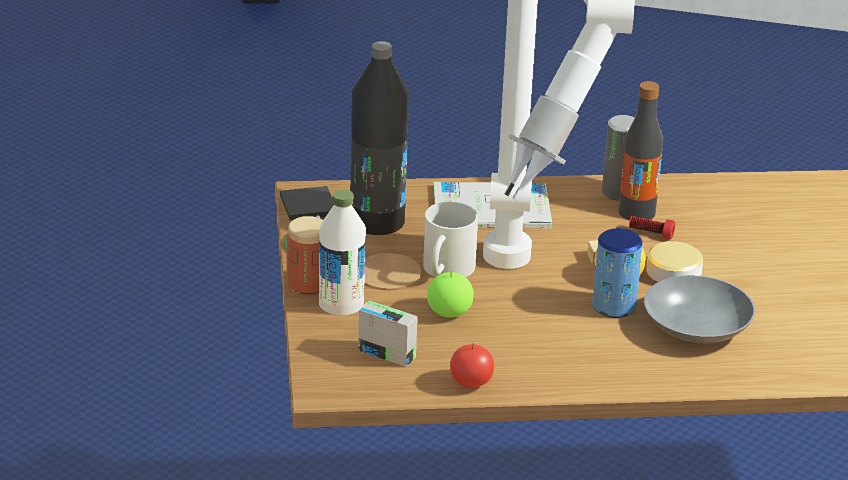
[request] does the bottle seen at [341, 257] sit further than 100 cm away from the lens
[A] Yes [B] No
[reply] [A] Yes
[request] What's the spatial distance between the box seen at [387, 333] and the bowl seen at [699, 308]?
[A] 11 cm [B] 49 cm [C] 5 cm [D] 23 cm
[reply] [B] 49 cm
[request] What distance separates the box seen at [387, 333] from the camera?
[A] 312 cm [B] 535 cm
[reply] [A] 312 cm
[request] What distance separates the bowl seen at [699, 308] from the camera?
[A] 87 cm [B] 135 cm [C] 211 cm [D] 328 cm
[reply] [D] 328 cm
